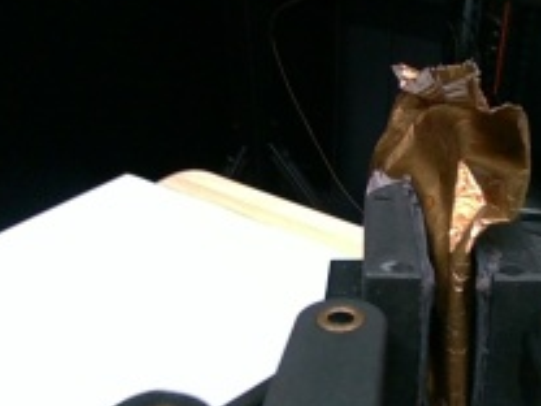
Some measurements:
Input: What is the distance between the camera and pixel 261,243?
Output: 423 mm
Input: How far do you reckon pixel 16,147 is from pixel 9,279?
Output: 668 mm
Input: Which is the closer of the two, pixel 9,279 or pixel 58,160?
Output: pixel 9,279
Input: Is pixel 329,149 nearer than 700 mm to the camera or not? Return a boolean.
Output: false
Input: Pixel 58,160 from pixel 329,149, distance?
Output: 652 mm
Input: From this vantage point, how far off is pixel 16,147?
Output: 1016 mm
